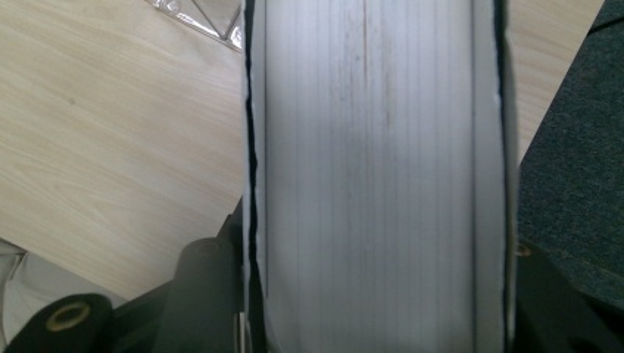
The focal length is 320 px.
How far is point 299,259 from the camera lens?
0.065m

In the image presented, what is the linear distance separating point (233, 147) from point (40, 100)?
19.1 centimetres

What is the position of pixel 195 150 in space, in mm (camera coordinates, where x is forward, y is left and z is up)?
(295, 107, 23)

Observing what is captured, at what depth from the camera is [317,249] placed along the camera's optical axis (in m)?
0.065

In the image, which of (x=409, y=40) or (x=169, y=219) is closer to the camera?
(x=409, y=40)

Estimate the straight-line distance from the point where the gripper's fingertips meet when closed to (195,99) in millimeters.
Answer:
227

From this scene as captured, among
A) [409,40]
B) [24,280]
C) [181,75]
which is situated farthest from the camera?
[24,280]

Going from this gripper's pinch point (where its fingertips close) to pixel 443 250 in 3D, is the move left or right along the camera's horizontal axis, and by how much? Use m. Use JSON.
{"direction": "right", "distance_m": 0.017}

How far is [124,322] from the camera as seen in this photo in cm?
6.2

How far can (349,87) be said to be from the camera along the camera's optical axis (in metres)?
0.063

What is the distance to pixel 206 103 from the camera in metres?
0.292

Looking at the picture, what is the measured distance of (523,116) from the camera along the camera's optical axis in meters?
0.276

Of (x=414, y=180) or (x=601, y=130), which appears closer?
(x=414, y=180)

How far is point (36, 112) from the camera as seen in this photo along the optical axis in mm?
302

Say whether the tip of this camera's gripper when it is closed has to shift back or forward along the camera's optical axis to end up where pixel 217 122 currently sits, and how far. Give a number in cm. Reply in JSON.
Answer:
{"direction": "forward", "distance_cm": 18.0}

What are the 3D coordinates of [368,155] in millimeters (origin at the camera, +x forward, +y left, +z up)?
(63, -11, 4)

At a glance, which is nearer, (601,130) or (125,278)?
(125,278)

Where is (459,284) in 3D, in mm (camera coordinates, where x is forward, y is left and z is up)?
(62, -29, -21)

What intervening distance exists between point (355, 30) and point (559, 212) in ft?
3.638

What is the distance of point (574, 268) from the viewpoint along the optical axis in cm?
91.4

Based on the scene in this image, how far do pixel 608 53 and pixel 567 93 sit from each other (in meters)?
0.148

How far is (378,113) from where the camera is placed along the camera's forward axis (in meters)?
0.063

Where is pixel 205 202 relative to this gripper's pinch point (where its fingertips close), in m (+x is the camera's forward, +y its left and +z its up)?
(0.184, 0.107, -0.018)

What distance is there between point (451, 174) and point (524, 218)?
1.046 meters

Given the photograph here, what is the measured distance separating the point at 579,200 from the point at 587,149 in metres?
0.147

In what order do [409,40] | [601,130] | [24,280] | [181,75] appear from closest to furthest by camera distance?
[409,40] → [181,75] → [24,280] → [601,130]
